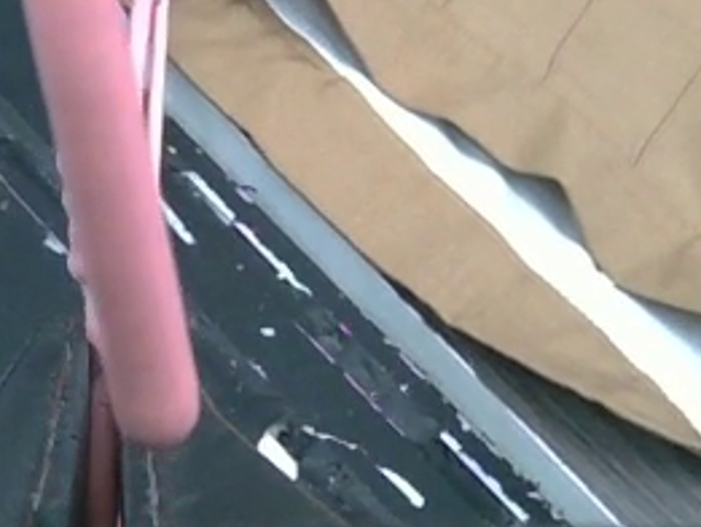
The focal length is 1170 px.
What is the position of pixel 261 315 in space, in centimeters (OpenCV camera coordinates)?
(-2.3, 1.3, 29.8)

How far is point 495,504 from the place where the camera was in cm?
30.0

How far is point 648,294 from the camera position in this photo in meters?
0.35

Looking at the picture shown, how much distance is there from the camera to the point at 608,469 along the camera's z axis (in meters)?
0.32

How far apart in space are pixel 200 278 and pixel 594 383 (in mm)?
105

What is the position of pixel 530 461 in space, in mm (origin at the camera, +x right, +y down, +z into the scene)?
(44, 50, 314)

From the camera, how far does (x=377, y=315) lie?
1.039 feet

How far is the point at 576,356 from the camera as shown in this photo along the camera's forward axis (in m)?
0.33

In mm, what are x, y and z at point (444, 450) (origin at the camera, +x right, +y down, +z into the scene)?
(22, 46, 302)

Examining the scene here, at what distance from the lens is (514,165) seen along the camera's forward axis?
35.7 cm

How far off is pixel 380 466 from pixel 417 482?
1.0cm

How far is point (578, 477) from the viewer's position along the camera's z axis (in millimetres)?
318

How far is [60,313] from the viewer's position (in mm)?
267

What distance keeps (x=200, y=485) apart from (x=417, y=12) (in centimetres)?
29.8

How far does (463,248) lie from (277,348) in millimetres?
69

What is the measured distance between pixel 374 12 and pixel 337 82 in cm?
2.7

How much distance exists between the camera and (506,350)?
31.2cm
